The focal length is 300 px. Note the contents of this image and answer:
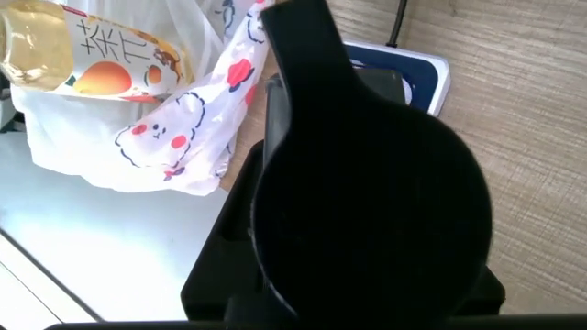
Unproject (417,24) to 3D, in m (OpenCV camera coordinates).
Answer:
(0.096, -0.106, 0.233)

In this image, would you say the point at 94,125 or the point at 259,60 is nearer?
the point at 259,60

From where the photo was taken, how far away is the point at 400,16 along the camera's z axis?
23.1 cm

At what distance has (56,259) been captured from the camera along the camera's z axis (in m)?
1.664

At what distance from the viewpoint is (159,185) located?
0.295 m

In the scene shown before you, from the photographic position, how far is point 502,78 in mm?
212

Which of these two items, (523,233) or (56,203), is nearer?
(523,233)

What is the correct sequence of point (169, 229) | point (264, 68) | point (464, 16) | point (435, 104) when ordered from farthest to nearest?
point (169, 229)
point (264, 68)
point (464, 16)
point (435, 104)

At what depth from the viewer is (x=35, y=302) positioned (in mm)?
1669

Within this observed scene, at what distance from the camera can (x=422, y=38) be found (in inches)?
9.15

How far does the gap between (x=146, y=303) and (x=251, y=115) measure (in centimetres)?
141.7

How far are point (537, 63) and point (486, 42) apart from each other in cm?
3.5

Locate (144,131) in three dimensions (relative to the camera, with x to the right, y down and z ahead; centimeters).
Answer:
(-13.7, -2.9, 28.1)

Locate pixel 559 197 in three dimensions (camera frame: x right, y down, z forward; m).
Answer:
(0.178, 0.024, 0.202)

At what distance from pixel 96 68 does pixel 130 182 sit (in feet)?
0.392

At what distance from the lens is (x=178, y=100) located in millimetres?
267

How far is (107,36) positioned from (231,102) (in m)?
0.111

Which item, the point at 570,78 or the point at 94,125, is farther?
the point at 94,125

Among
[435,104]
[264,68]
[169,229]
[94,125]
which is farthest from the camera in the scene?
[169,229]

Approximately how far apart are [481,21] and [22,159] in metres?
2.242

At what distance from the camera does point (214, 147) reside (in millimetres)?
276

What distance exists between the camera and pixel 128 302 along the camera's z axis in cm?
142.1

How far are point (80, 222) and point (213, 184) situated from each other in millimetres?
1626
